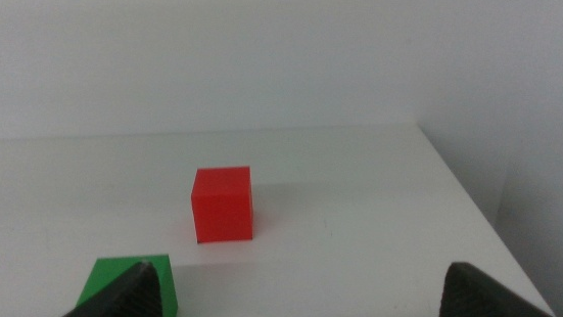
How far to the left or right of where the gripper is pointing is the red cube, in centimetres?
5.3 to the left
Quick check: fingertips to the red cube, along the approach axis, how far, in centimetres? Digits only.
25.8
